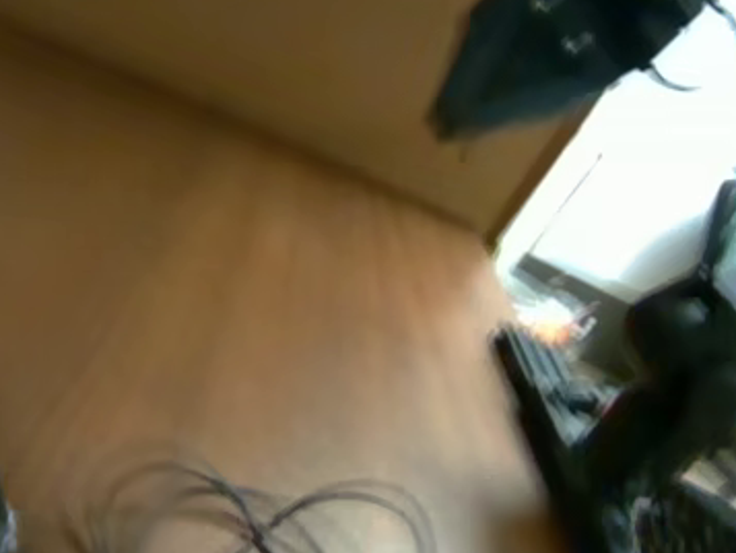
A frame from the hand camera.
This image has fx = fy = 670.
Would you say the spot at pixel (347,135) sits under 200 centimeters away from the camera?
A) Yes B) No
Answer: A)
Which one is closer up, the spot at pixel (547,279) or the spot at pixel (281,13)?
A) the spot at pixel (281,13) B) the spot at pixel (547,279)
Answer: A)
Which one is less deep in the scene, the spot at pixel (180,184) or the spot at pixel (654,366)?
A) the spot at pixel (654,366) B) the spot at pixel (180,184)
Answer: A)
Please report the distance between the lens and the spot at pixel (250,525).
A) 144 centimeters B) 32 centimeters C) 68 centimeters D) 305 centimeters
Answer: B)
